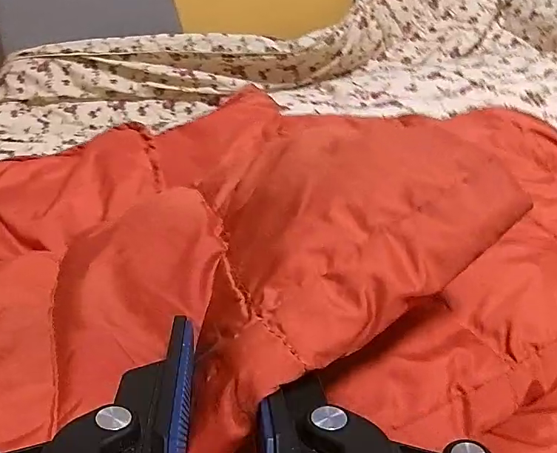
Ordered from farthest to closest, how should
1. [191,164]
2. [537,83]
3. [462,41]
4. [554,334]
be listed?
[462,41] → [537,83] → [191,164] → [554,334]

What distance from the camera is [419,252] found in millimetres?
110

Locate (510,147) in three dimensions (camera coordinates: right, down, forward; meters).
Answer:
(0.135, -0.044, 0.237)

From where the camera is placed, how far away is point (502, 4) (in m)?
0.899

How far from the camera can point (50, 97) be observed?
81.5cm

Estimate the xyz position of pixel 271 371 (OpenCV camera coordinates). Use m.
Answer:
(-0.001, 0.030, 0.091)

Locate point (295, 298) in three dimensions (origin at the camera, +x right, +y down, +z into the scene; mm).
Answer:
(4, 17, 104)

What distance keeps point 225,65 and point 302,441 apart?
33.96 inches

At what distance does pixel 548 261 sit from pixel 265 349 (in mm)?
142

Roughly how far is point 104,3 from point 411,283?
93.2 cm

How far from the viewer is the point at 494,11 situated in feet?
2.977

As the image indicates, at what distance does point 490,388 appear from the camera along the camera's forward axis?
4.98 inches

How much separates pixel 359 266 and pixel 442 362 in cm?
5.1

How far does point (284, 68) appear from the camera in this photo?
2.836 feet

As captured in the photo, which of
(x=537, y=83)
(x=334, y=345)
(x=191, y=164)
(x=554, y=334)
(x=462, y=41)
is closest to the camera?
(x=334, y=345)

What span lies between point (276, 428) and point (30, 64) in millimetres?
949

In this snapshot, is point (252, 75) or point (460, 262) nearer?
point (460, 262)

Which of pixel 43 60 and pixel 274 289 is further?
pixel 43 60

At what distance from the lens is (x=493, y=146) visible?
23.6 cm

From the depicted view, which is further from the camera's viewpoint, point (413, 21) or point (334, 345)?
point (413, 21)

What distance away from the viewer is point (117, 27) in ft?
2.735

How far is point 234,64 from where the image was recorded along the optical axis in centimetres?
85.2

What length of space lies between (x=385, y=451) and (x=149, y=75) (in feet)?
2.926
